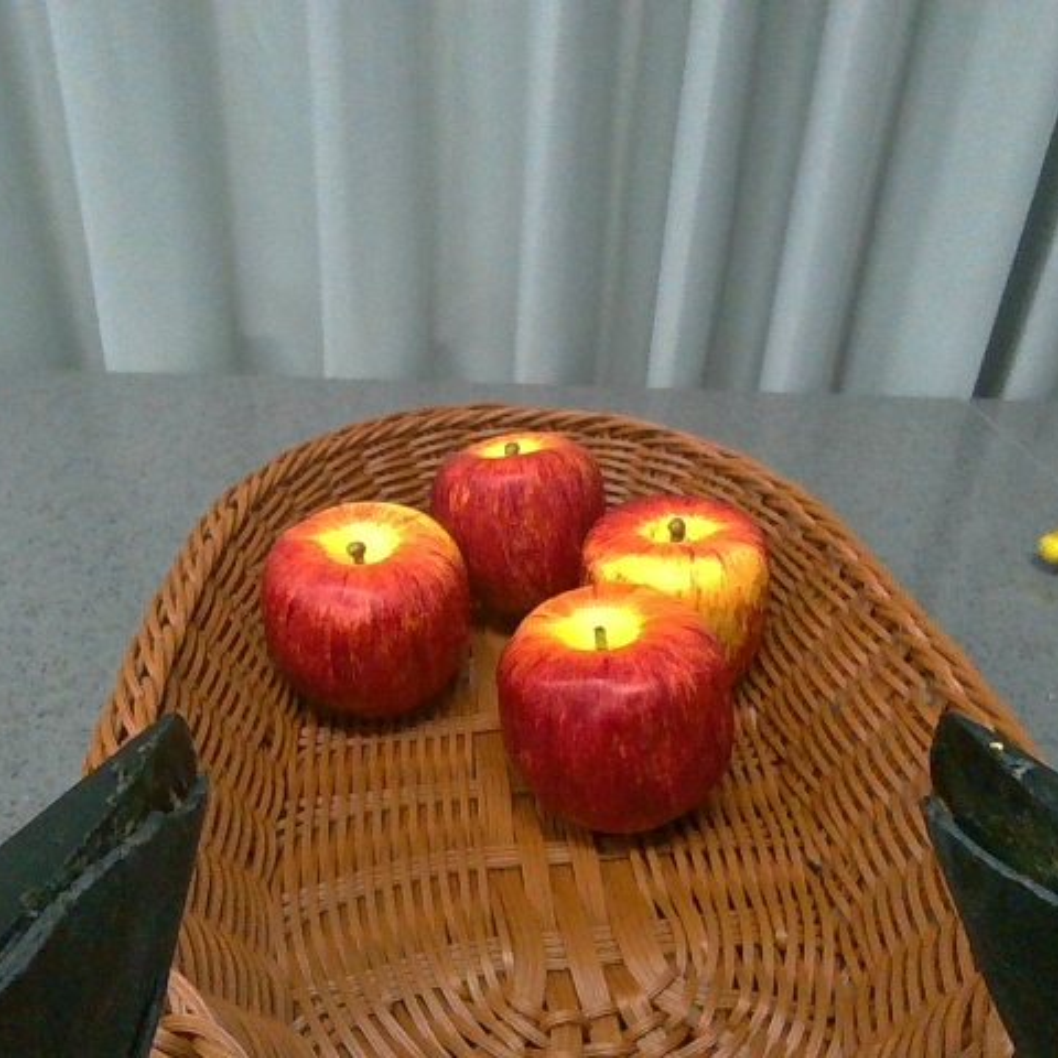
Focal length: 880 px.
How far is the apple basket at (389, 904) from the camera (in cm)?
22.6
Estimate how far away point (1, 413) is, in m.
0.584
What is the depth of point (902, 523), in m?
0.470
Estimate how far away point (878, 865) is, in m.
0.242
